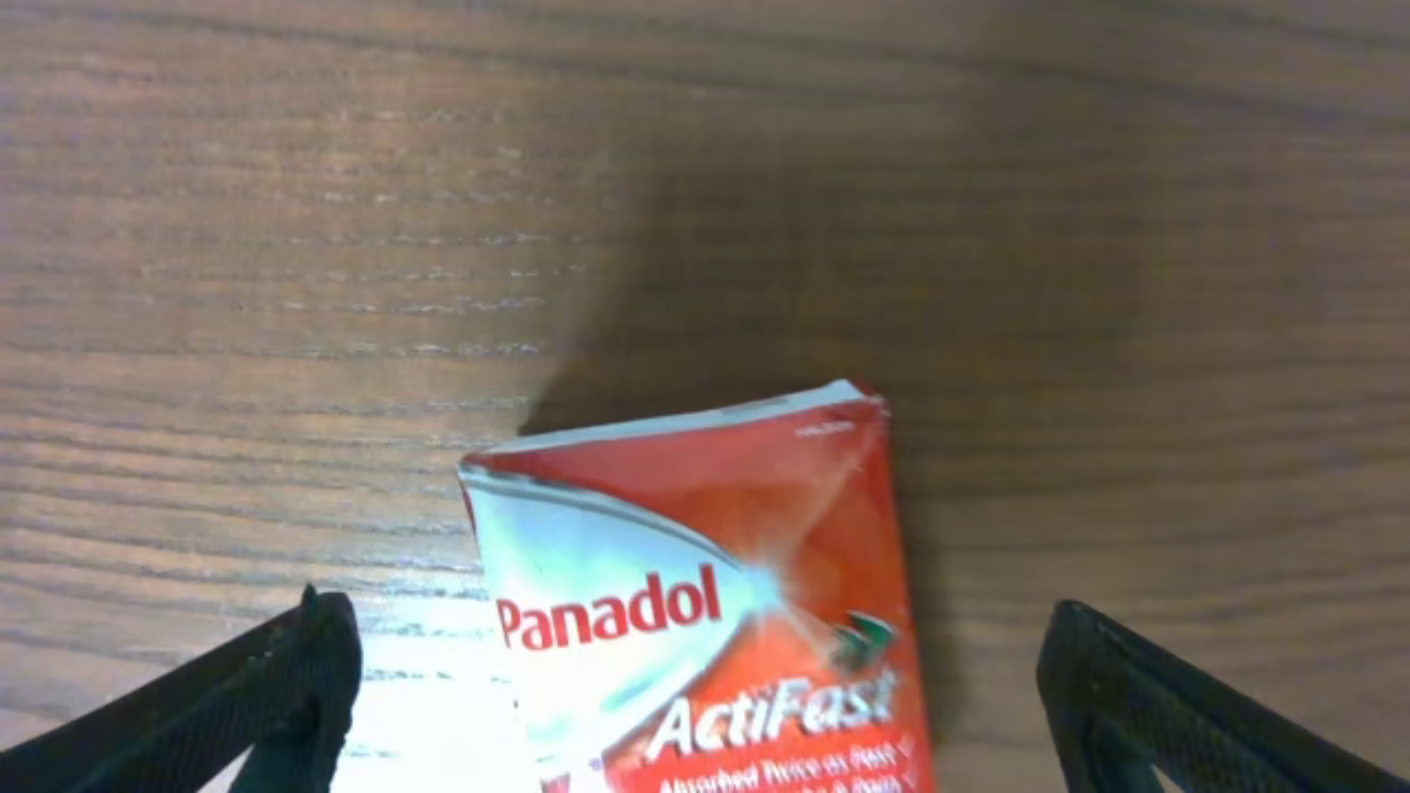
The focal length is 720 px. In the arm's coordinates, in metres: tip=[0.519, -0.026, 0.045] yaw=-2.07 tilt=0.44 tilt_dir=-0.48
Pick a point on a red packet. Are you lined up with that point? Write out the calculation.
Red packet: at (688, 538)
Spot straight below the gripper: (698, 620)
Gap right in the image ≈ -0.002 m
Gap up in the image ≈ 0.012 m
Image right, in the arm's axes = (cos(yaw), sin(yaw)) = (cos(-2.07), sin(-2.07)) = (-0.479, -0.878)
Image up, in the arm's axes = (-sin(yaw), cos(yaw)) = (0.878, -0.479)
Move = gap right × image right + gap up × image up = -0.002 × (-0.479, -0.878) + 0.012 × (0.878, -0.479) = (0.011, -0.004) m
New position = tip + move = (0.519, -0.026) + (0.011, -0.004) = (0.530, -0.030) m
Distance to move = √(0.011² + (-0.004)²) = 0.012 m
Lined up (within 0.02 m)? 0.012 < 0.02, so yes
